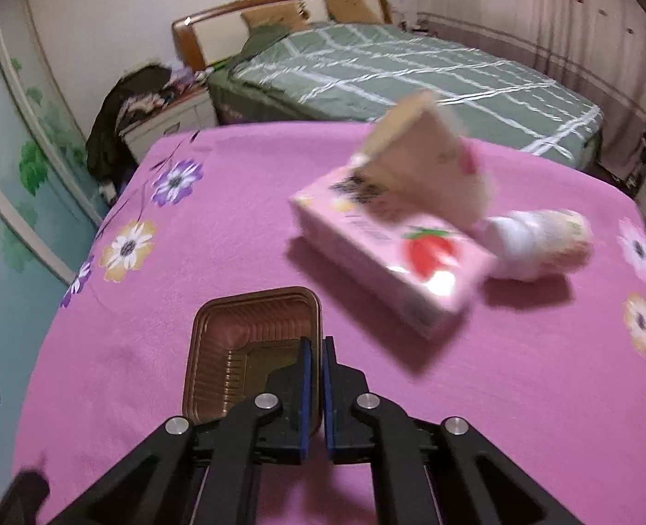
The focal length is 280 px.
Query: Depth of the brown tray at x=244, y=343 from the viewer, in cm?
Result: 13.6
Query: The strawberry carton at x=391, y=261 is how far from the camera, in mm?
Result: 139
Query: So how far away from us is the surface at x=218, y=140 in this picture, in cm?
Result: 28.3
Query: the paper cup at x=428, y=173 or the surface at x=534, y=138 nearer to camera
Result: paper cup at x=428, y=173
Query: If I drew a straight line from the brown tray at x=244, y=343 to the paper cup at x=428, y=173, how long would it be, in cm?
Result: 13.2
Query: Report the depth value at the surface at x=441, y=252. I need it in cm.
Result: 13.7
